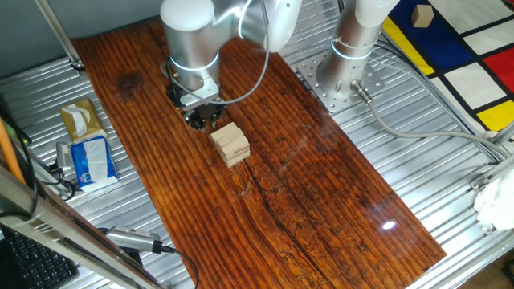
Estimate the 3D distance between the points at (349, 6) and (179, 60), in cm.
49.4
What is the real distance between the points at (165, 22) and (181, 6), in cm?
4.8
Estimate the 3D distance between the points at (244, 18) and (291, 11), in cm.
9.1
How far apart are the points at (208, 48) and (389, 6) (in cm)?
49.3
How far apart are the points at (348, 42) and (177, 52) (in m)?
0.53
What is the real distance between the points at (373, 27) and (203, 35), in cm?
51.5
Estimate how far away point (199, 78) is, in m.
0.77
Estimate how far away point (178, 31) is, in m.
0.65
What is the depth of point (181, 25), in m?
0.64
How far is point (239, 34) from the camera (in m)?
0.74
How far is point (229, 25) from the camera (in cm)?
70.6
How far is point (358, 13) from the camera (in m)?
0.93
